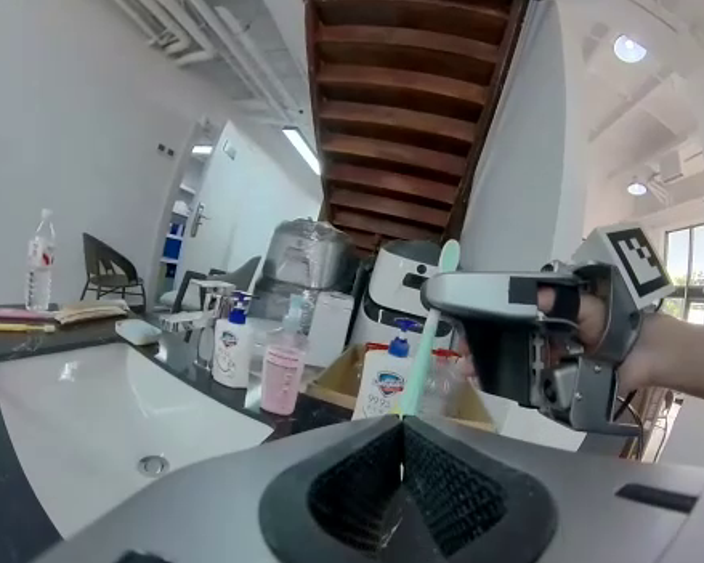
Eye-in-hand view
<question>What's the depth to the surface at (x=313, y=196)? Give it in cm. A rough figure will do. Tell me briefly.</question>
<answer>The surface at (x=313, y=196) sits 375 cm from the camera.</answer>
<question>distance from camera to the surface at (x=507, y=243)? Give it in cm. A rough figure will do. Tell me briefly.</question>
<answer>From the lens, the surface at (x=507, y=243) is about 90 cm away.</answer>
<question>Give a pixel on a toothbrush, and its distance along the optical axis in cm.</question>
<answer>(x=435, y=311), 16 cm</answer>
